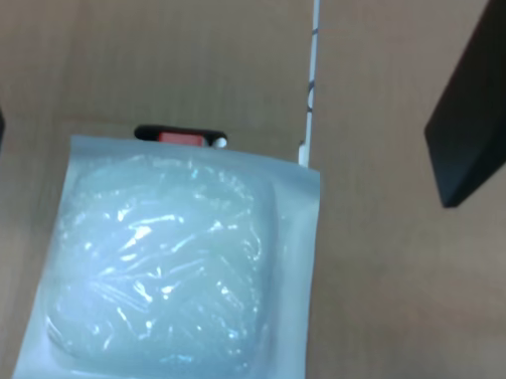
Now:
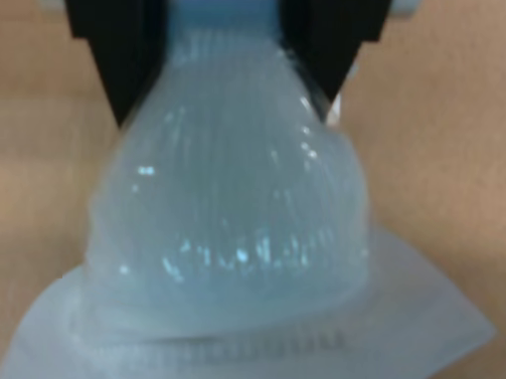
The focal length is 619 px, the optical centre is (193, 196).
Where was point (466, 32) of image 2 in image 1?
[403, 120]
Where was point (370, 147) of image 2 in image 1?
[327, 210]
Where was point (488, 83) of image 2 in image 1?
[417, 161]
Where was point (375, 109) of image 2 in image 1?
[332, 180]
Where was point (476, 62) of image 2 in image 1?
[409, 144]
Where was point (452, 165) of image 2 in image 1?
[387, 223]
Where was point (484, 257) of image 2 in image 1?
[407, 293]
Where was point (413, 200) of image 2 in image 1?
[357, 250]
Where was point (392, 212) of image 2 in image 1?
[342, 259]
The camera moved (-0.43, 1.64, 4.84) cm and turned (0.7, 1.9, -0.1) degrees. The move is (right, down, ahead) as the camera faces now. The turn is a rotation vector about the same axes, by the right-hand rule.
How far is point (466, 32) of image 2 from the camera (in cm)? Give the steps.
In image 1: (403, 120)
Lens distortion: small
Corrected for the turn = (403, 120) rotated by (-0.7, -1.9, 0.1) degrees = (380, 129)
Parallax in y = 129 - 32 = 97 px
Pixels from centre = 129 - 196 = -67 px
Depth = (focal length * move down - pixels from centre * move ahead) / parallax = (619 * 1.64 - (-67) * 4.84) / 97 = (1015.16 - (-324.28)) / 97 = 1339.44 / 97 = 13.8 cm
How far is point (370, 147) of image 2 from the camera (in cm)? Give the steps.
In image 1: (327, 210)
Lens distortion: small
Corrected for the turn = (327, 210) rotated by (-0.7, -1.9, 0.1) degrees = (306, 218)
Parallax in y = 218 - 147 = 71 px
Pixels from centre = 218 - 196 = 22 px
Depth = (focal length * move down - pixels from centre * move ahead) / parallax = (619 * 1.64 - 22 * 4.84) / 71 = (1015.16 - 106.48) / 71 = 908.68 / 71 = 12.8 cm
